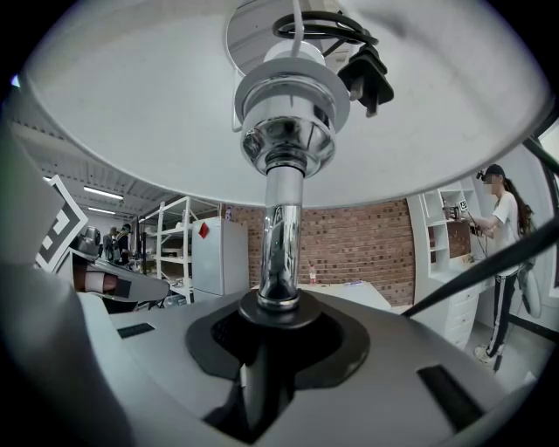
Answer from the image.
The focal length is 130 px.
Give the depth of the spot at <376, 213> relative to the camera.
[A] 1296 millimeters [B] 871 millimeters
A

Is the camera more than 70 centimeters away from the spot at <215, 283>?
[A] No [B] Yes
B

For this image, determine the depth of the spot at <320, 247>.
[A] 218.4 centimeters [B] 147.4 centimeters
B

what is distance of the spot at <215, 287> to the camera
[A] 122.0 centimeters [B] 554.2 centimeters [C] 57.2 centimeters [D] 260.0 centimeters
A

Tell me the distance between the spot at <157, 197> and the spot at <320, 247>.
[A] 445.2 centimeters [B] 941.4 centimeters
A

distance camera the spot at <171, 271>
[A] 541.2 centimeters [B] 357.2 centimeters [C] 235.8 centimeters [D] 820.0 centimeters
C

